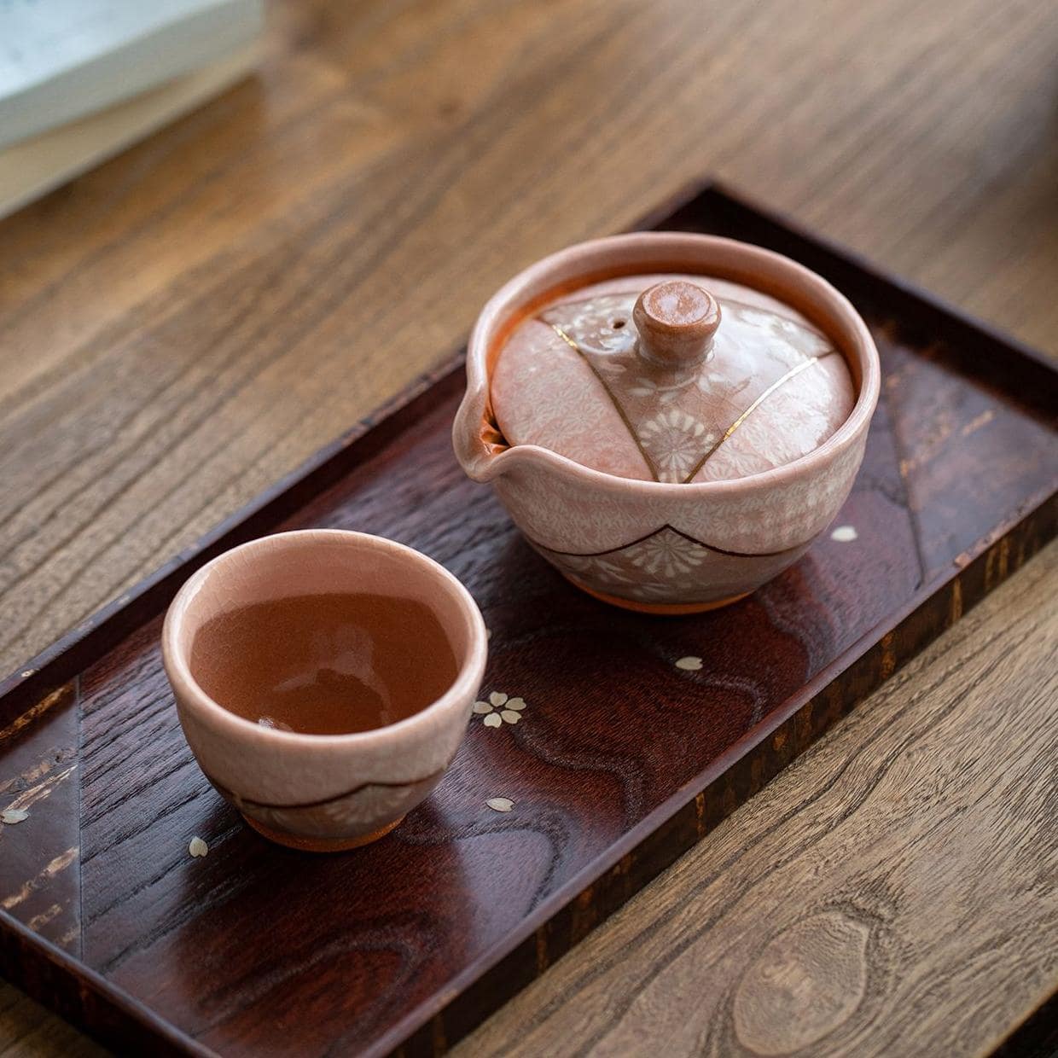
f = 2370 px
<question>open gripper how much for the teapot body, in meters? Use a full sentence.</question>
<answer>Width-wise, the teapot body comes in at 0.102 m.</answer>
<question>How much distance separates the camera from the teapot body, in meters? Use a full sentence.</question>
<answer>Relative to the camera, the teapot body sits at a depth of 0.576 m.</answer>
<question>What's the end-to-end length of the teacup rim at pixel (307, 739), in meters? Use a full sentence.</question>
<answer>The longest side of the teacup rim at pixel (307, 739) is approximately 0.073 m.</answer>
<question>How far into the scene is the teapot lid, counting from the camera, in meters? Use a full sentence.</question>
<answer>In camera coordinates, the teapot lid has a depth of 0.589 m.</answer>
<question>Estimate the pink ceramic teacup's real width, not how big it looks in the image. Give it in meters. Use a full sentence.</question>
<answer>Edge to edge, the pink ceramic teacup spans 0.074 m.</answer>
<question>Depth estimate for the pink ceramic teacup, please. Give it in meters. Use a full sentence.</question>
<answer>The image puts the pink ceramic teacup at a depth of 0.530 m.</answer>
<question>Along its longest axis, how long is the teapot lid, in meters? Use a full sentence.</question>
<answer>Measured end to end, the teapot lid is approximately 0.089 m.</answer>
